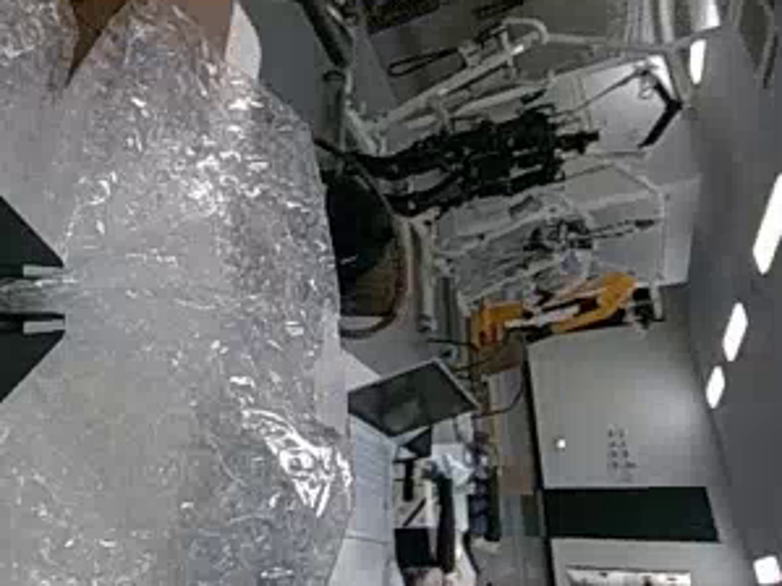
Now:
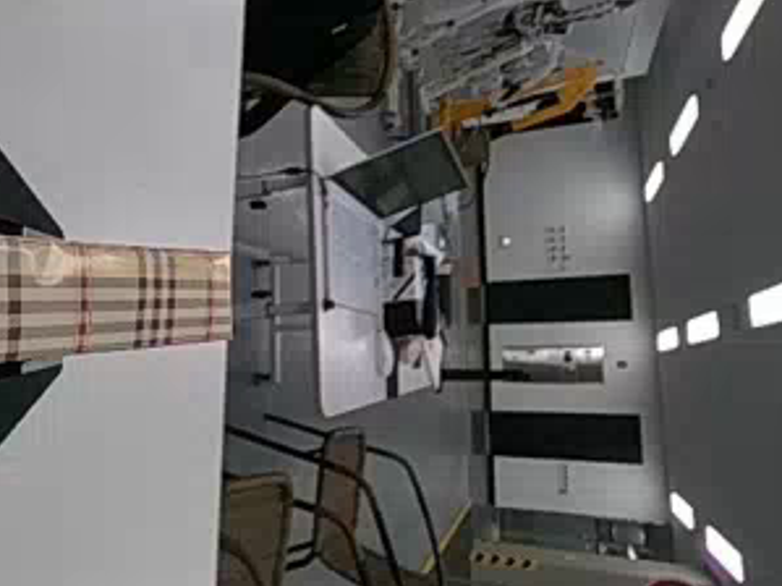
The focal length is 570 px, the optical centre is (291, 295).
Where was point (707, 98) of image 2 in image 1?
[753, 306]
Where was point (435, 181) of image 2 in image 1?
[446, 402]
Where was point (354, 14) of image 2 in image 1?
[362, 247]
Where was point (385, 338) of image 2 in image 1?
[396, 569]
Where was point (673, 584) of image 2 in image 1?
out of view
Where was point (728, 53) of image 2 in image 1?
[764, 267]
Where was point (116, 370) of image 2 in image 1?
out of view
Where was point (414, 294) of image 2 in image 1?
[426, 521]
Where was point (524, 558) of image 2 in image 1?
out of view
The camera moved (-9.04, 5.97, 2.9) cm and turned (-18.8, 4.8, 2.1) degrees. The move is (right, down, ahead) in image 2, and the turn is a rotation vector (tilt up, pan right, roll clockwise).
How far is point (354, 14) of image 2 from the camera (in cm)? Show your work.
In image 1: (362, 247)
Lens distortion: small
Corrected for the turn = (362, 247) rotated by (18.8, -4.8, -2.1) degrees = (312, 45)
Disparity in x = 312 − 354 = -42 px
Pixels from centre = 312 − 291 = 21 px
Depth = (focal length × move right − pixels from centre × move ahead) ÷ disparity = (570 × (-9.04) − 21 × 2.9) ÷ (-42) = (-5152.8 − 60.9) ÷ (-42) = -5213.7 ÷ (-42) = 124.1 cm
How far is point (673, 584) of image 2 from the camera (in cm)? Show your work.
In image 1: out of view, so can't triangulate
Depth ≈ 375.2 cm
